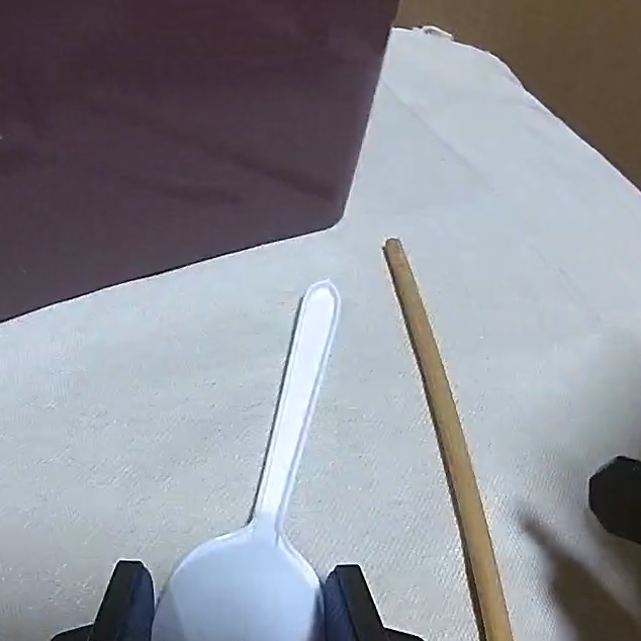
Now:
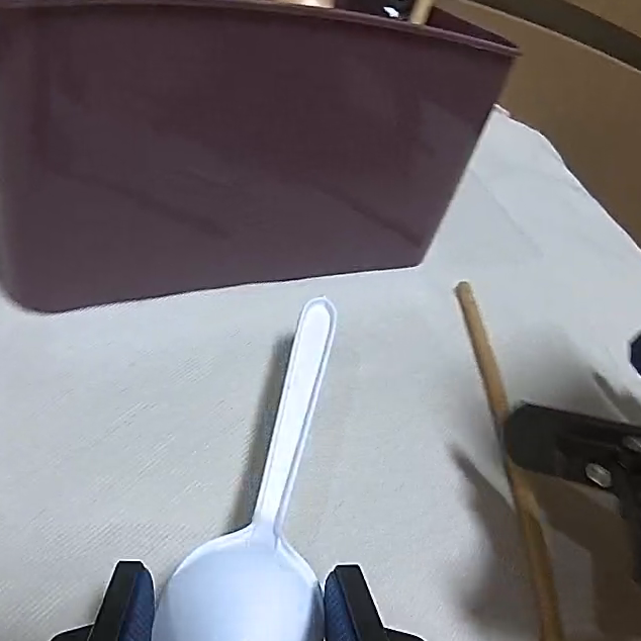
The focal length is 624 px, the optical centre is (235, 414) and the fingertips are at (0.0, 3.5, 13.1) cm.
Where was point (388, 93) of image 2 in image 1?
[253, 18]
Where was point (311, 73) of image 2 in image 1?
[145, 12]
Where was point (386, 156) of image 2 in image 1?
[273, 97]
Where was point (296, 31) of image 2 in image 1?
out of view
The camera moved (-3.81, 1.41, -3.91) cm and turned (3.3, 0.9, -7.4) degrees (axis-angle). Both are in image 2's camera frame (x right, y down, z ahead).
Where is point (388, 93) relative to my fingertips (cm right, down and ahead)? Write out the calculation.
In image 1: (253, 18)
Lens distortion: too large to triangulate
Depth ≈ 17.7 cm
Right of the camera ≈ 4.9 cm
Down from the camera ≈ -10.3 cm
From the fingertips = (right, down, depth) - fingertips = (4.9, -10.3, 17.7) - (0.0, 3.5, 13.1) = (4.9, -13.8, 4.6) cm
Between the fingers? no
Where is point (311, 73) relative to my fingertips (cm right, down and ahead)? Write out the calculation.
In image 1: (145, 12)
Lens distortion: too large to triangulate
Depth ≈ 16.2 cm
Right of the camera ≈ 2.2 cm
Down from the camera ≈ -10.0 cm
From the fingertips = (right, down, depth) - fingertips = (2.2, -10.0, 16.2) - (0.0, 3.5, 13.1) = (2.2, -13.5, 3.1) cm
Between the fingers? no
